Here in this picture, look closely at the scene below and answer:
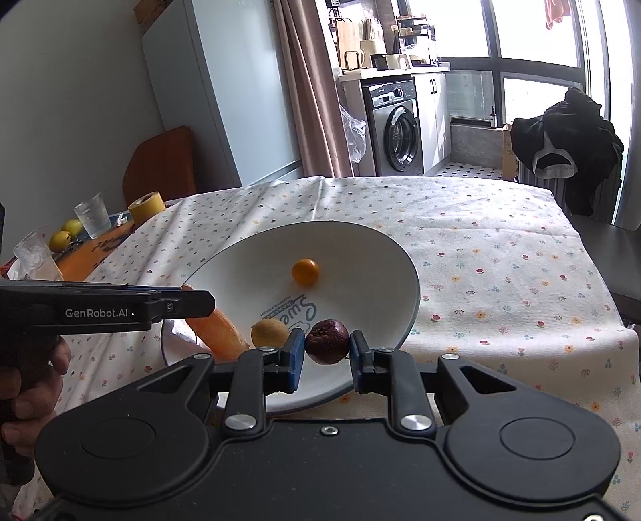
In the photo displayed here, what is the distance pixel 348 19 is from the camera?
1.28 m

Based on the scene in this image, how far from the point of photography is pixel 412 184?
0.44 m

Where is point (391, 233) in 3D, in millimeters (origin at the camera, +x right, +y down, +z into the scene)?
(70, -35, 330)

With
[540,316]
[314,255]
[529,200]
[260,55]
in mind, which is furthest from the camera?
[260,55]

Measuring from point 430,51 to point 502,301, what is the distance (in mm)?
2635

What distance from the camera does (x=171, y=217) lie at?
1.709 ft

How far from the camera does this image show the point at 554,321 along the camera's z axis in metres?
0.18

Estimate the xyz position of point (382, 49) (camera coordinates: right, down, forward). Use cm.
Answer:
(38.9, -155.7, 172.7)

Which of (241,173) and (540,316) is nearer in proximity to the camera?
(540,316)

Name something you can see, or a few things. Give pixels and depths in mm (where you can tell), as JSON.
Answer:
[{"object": "washing machine", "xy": [395, 128], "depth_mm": 1669}, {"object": "small yellow fruit", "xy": [269, 333], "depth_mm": 206}, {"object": "drinking glass", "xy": [93, 215]}]

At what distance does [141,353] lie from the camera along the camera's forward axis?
238mm

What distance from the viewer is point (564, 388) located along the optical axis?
13.8 cm

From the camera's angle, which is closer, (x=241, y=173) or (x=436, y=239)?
(x=436, y=239)

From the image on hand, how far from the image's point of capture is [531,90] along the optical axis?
176.1cm

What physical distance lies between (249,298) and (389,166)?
165.3 centimetres

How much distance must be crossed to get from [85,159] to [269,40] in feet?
3.08

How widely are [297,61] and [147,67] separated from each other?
737 millimetres

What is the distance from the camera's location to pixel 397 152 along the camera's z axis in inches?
69.06
